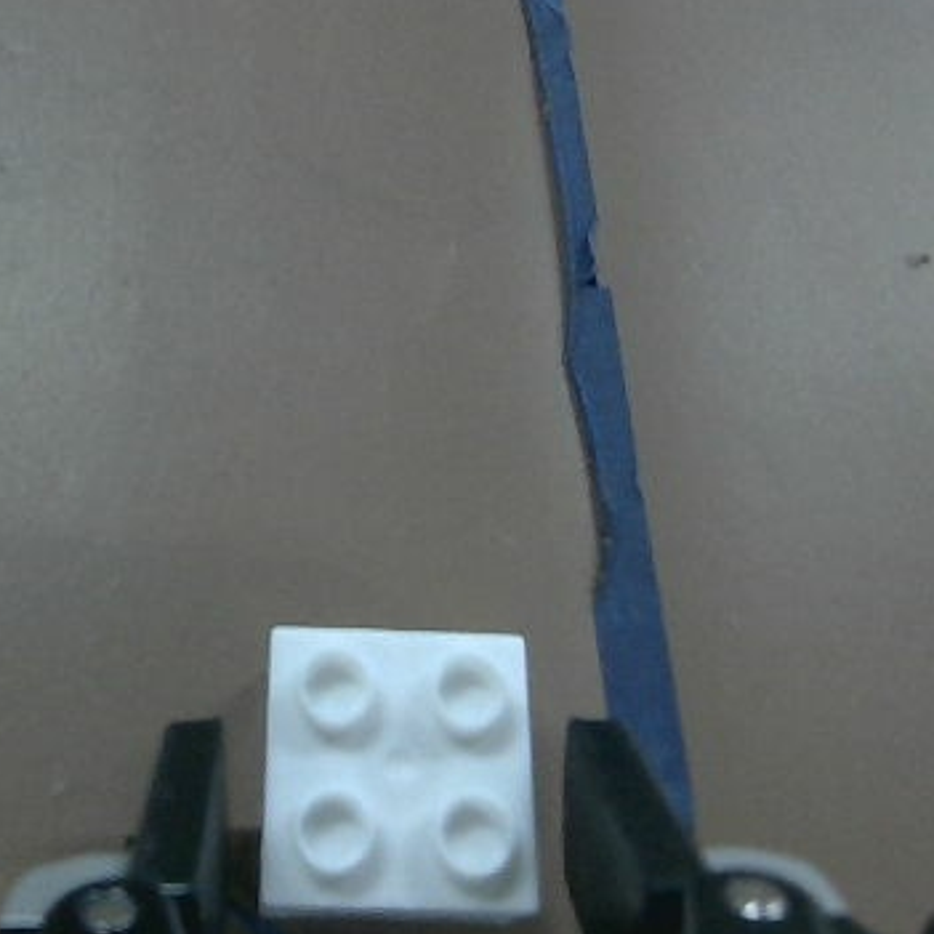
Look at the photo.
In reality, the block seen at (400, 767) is 3.1 cm wide.
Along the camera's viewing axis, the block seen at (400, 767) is 14.7 cm out.
